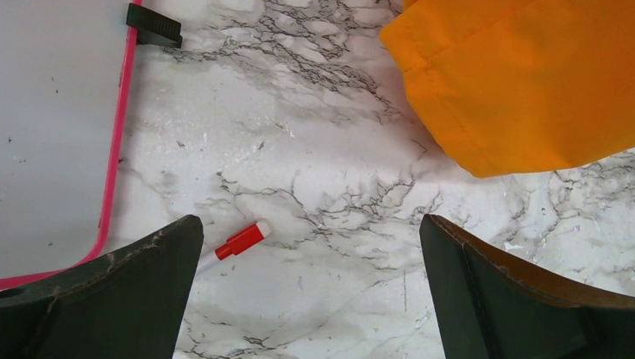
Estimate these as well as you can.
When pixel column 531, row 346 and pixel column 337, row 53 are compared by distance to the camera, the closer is pixel column 531, row 346.
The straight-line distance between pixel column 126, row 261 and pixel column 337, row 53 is 22.8 cm.
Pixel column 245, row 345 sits 27.0 cm from the camera.
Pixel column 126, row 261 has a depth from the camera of 9.5 cm.
